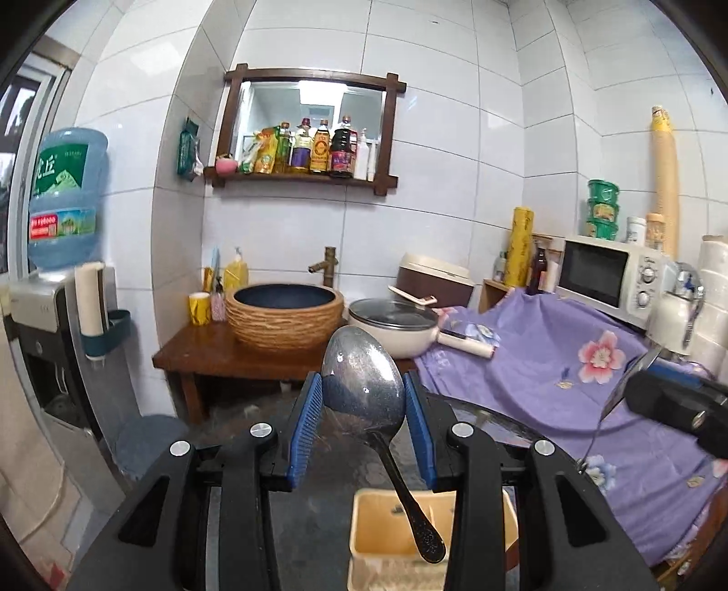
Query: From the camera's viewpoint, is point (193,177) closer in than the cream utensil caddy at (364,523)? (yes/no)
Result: no
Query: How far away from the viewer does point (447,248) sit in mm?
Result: Roughly 1211 mm from the viewpoint.
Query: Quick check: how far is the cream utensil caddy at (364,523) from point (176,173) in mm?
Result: I'd say 1003 mm.
